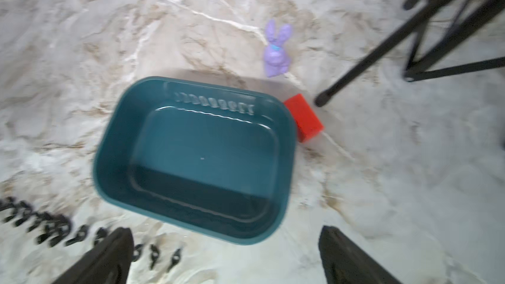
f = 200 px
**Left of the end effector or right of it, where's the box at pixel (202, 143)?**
left

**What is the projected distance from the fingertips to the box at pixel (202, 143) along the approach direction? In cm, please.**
20.0 cm

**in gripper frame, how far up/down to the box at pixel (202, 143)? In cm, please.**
7.6 cm down

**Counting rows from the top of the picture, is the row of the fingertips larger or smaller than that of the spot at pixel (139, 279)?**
smaller

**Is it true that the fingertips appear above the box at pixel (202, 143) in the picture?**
no

